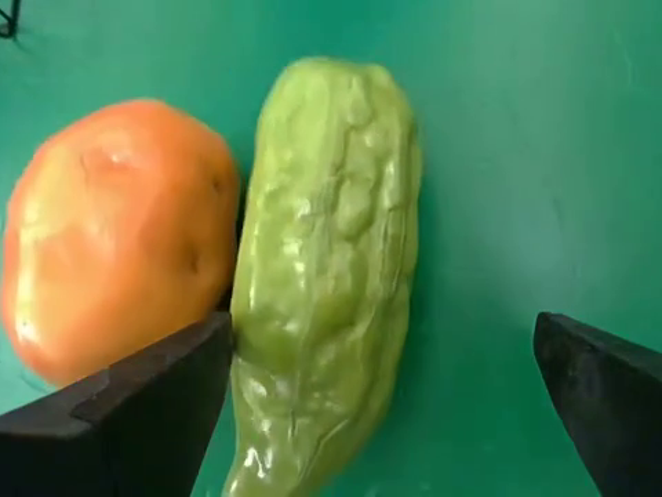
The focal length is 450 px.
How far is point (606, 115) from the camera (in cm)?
13.6
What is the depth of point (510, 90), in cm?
14.6
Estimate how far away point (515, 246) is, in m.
0.137
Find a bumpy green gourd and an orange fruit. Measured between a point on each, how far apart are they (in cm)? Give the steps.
Bumpy green gourd: pixel (322, 262), depth ≈ 10.6 cm
Orange fruit: pixel (115, 256), depth ≈ 11.0 cm
Gap in the image plane ≈ 5.2 cm
Depth gap = 11.0 - 10.6 = 0.4 cm
Total distance = √(gap in the image plane² + depth gap²) = √(5.2² + 0.4²) = 5.2 cm
